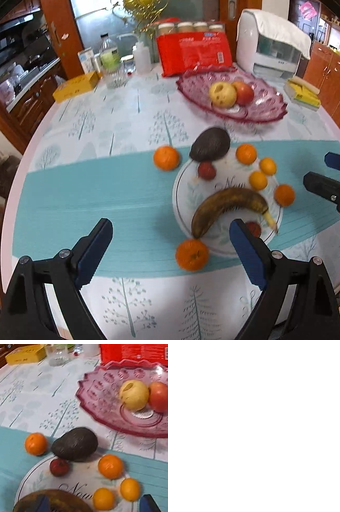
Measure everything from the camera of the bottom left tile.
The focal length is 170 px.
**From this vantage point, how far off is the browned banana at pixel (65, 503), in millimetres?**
234 millimetres

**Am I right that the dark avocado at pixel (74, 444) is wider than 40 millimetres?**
yes

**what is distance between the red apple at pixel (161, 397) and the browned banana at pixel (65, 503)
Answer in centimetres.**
27.4 centimetres

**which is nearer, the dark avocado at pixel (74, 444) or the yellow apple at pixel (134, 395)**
the dark avocado

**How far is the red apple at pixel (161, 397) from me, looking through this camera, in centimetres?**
32.4 centimetres

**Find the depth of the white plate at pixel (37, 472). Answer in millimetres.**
301 millimetres

